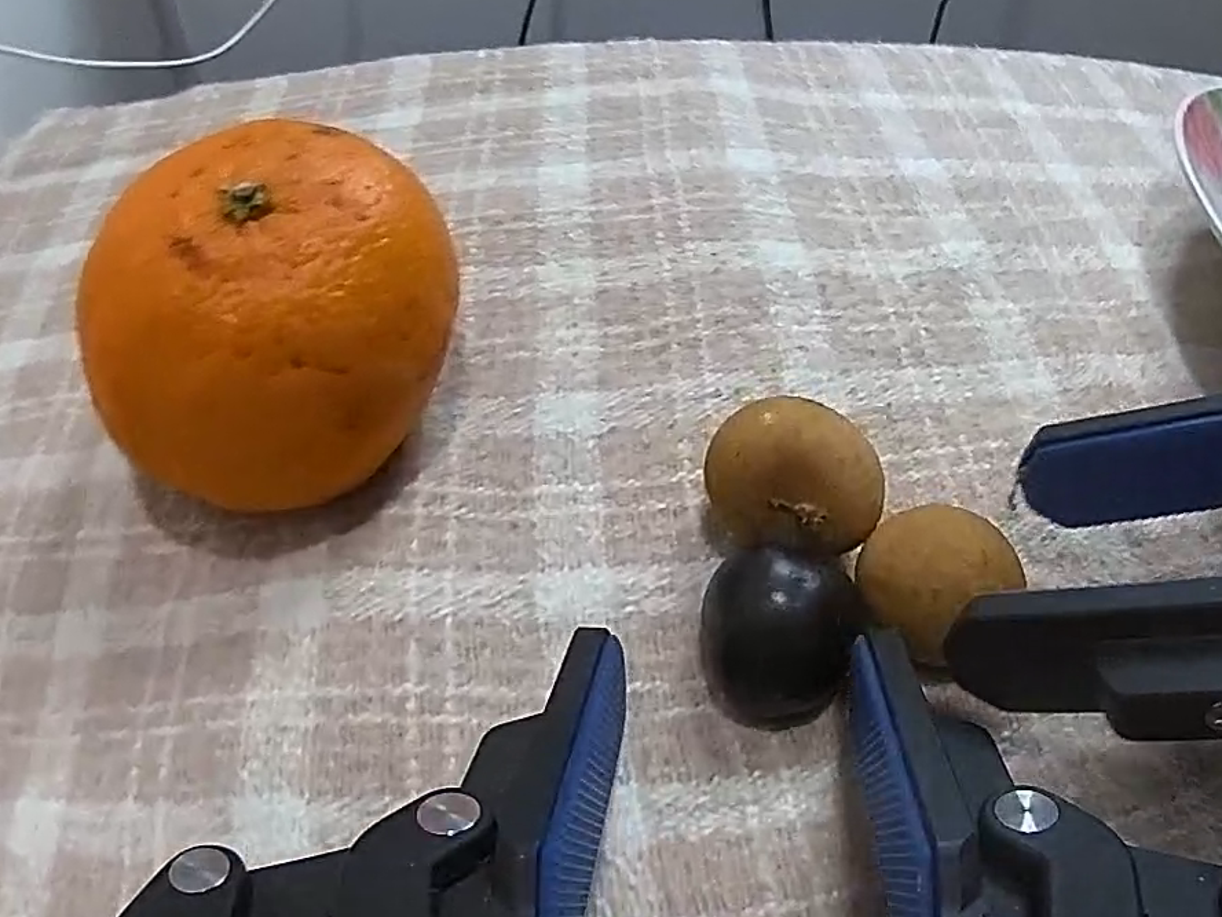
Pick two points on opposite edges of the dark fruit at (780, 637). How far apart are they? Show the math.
Physical size: about 2.6 cm
Endpoints: (764, 727), (796, 553)
Size in pixels = sqrt((796 - 764)^2 + (727 - 553)^2) = 177 px
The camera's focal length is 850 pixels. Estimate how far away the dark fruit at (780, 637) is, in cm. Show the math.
Depth = focal length * physical size / size in pixels = 850 * 2.6 / 177 = 12.5 cm
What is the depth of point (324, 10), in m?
0.369
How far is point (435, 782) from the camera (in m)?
0.109
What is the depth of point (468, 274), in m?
0.178
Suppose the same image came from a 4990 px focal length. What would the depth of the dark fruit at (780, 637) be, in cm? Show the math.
Depth = focal length * physical size / size in pixels = 4990 * 2.6 / 177 = 73.3 cm
